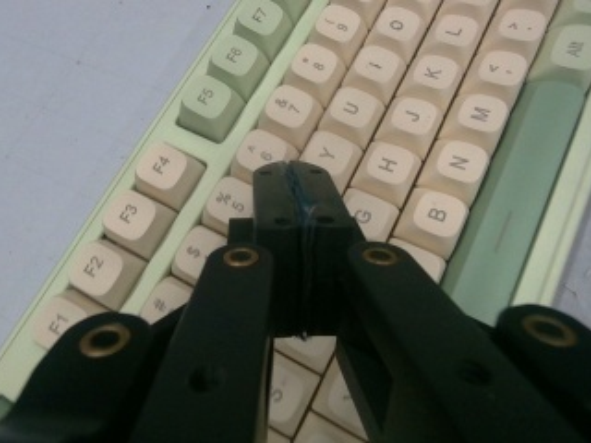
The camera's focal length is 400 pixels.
distance the spot at pixel (x=28, y=215) to the keyboard at (x=418, y=139) (inches):
6.5
measured depth of the keyboard at (x=418, y=139) (inches):
5.1
the spot at pixel (x=104, y=179) distance from the spot at pixel (x=13, y=377) (inches):
3.4
measured depth of the spot at pixel (x=108, y=285) (inches):
4.6
the spot at pixel (x=157, y=76) distance to camera (inches):
7.5
deeper object, the spot at pixel (x=13, y=377) vs the spot at pixel (x=28, y=215):
spot at pixel (x=28, y=215)
which nearer the spot at pixel (x=314, y=185) or the spot at pixel (x=104, y=179):
spot at pixel (x=314, y=185)
viewer distance to the spot at pixel (x=335, y=377) (inches):
4.3
